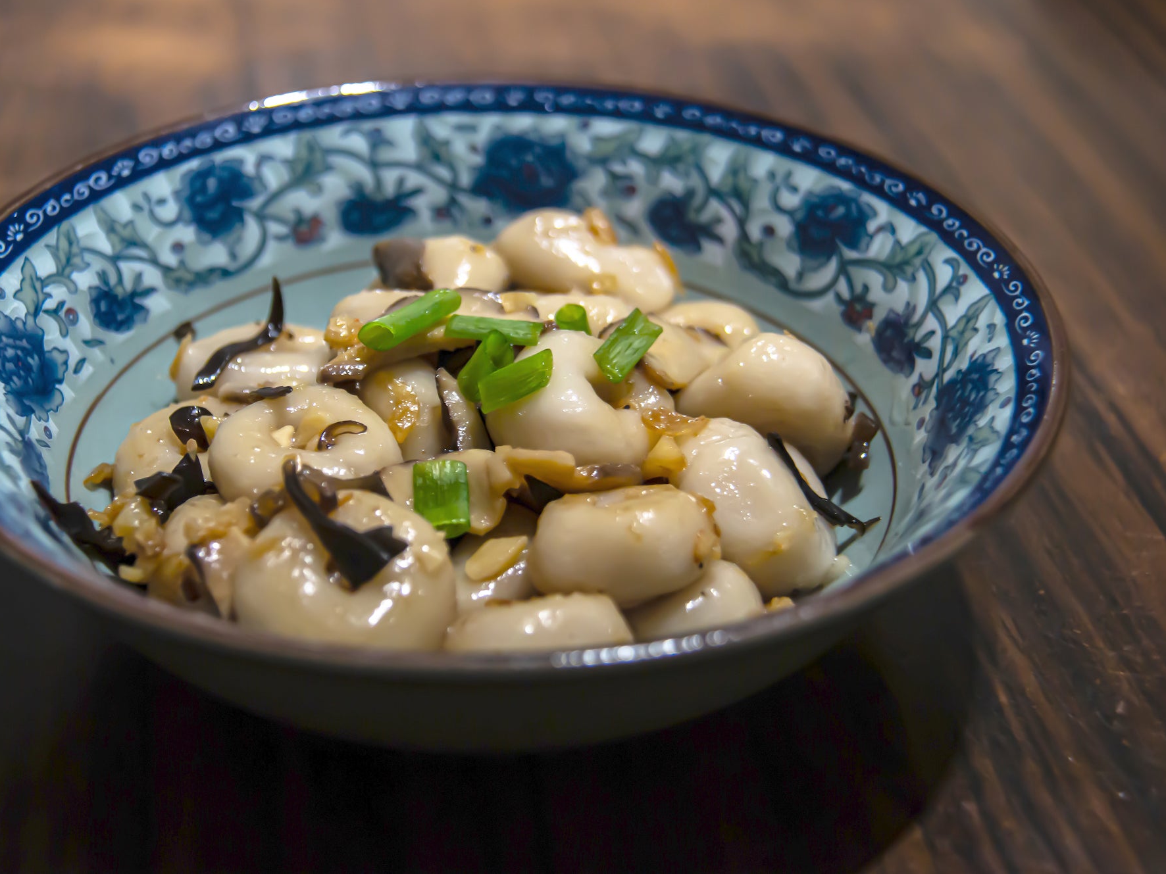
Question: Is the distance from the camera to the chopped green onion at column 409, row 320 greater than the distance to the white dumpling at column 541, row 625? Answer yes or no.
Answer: Yes

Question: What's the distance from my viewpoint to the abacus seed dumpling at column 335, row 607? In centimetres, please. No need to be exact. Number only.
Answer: 21

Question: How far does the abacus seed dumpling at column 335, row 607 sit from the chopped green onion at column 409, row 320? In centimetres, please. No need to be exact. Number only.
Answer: 7

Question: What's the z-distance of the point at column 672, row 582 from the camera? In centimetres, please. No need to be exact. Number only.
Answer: 22

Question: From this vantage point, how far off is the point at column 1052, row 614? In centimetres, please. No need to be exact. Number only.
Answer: 26

